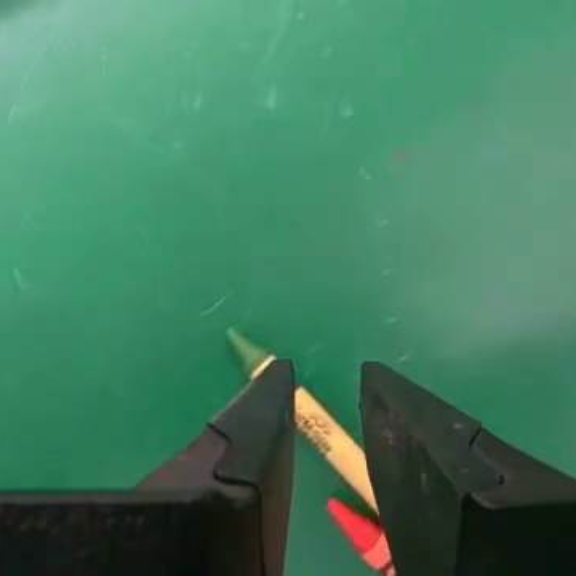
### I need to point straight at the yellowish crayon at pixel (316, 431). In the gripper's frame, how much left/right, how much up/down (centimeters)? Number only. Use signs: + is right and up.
[-0.1, -2.6]

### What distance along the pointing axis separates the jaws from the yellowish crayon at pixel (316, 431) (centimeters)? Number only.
2.0

